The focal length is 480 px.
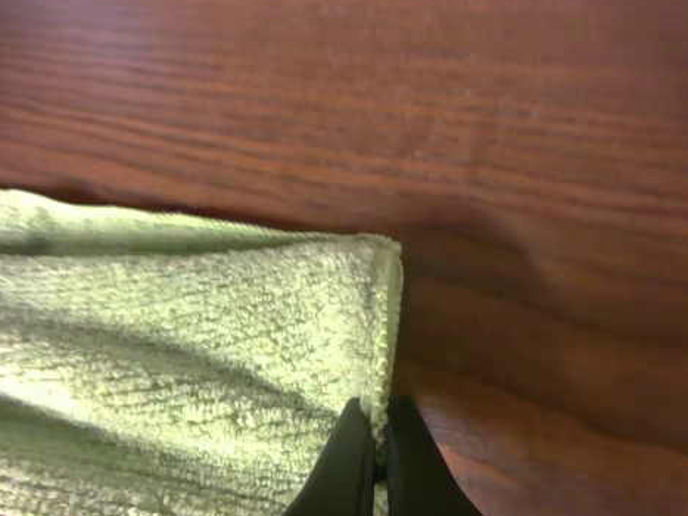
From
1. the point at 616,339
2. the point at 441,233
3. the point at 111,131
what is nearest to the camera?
the point at 616,339

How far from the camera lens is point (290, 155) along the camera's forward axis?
16.9 centimetres

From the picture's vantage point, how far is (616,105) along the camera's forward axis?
139 mm

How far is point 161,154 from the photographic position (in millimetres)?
187

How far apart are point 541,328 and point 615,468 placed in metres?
0.040

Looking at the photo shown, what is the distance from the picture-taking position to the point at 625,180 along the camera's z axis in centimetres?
13.4

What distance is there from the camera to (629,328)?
0.125m

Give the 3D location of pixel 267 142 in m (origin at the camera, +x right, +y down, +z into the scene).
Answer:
(-0.027, -0.042, 0.174)

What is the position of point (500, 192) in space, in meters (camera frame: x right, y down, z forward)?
(0.048, -0.020, 0.144)

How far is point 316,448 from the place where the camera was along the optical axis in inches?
5.31

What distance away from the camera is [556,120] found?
0.144m

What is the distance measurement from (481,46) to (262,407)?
0.135 metres

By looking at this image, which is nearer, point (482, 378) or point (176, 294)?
point (482, 378)

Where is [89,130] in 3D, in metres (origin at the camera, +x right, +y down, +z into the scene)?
(-0.104, -0.052, 0.202)

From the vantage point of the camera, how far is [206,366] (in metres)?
0.153

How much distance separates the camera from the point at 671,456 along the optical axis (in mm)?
116

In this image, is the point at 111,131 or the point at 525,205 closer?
the point at 525,205

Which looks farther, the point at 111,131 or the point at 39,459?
the point at 111,131

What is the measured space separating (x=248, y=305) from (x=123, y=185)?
0.264 feet

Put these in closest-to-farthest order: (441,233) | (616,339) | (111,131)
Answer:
(616,339), (441,233), (111,131)

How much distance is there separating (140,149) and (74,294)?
60mm

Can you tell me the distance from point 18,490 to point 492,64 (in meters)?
0.205

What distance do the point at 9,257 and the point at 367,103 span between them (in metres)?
0.150
